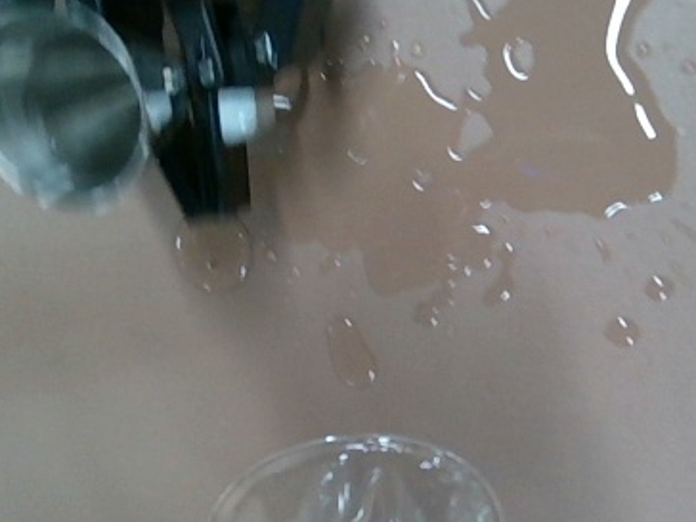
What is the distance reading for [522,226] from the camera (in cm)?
28.5

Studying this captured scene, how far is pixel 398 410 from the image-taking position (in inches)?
12.14

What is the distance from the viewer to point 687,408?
0.278 m

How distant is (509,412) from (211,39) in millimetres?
182

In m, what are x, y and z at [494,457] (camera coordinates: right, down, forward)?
(0.061, 0.083, 0.301)

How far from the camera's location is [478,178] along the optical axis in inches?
11.28

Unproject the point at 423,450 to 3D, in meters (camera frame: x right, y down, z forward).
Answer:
(0.025, 0.061, 0.234)

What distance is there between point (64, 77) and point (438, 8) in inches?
5.47

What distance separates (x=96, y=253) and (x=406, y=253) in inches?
5.33

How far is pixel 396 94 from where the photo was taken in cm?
29.0

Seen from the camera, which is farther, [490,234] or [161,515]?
[161,515]

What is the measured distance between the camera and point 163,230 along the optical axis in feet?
1.058

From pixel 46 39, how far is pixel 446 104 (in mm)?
142

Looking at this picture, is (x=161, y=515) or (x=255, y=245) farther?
(x=161, y=515)

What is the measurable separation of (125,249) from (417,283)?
0.127 metres

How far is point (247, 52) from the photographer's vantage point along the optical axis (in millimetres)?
211

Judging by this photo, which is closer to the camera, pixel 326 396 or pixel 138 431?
pixel 326 396

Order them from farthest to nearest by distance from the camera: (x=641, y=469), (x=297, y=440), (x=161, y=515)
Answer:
(x=161, y=515) → (x=297, y=440) → (x=641, y=469)

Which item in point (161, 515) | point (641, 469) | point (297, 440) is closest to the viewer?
point (641, 469)

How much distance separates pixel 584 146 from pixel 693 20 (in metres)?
0.057

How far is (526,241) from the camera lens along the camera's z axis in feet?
0.936

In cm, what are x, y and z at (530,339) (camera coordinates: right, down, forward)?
(7.3, 3.1, 29.0)

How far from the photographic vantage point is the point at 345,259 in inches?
11.99
